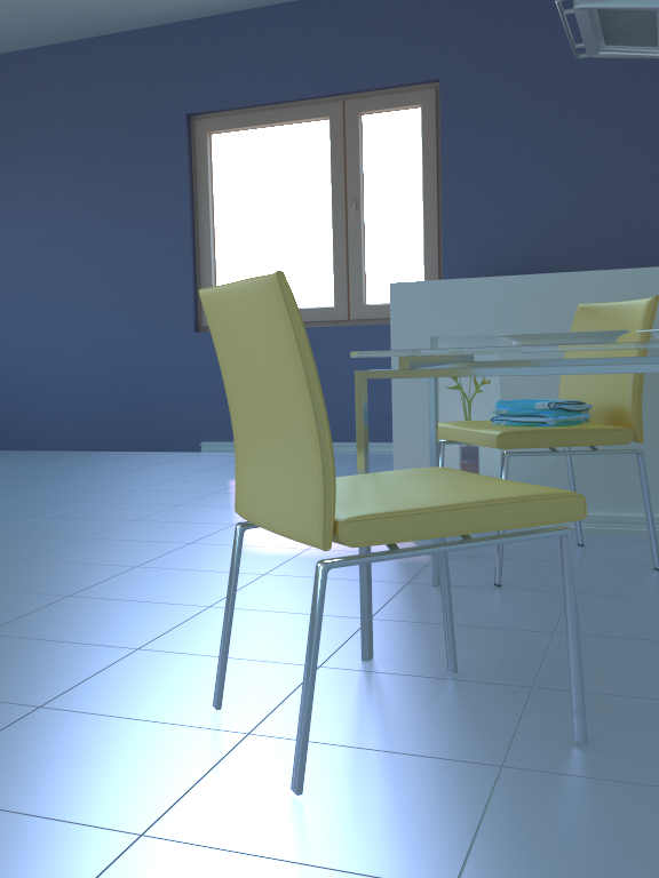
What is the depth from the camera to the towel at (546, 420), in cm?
267.4
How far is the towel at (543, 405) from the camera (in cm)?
267.3
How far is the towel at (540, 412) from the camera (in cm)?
267.6
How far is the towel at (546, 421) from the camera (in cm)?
268.1
